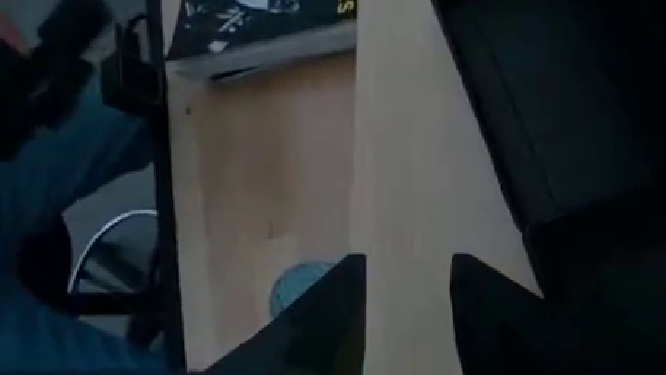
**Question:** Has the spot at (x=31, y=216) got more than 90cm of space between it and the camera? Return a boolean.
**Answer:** False

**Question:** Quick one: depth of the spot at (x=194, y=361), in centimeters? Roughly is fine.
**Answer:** About 39cm

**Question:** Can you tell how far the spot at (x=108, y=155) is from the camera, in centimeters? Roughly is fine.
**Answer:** About 67cm

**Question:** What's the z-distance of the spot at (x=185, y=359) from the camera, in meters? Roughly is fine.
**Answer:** About 0.40m

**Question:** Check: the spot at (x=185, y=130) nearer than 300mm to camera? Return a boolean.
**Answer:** False

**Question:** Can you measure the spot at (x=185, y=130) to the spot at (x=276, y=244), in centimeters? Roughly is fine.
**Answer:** About 15cm

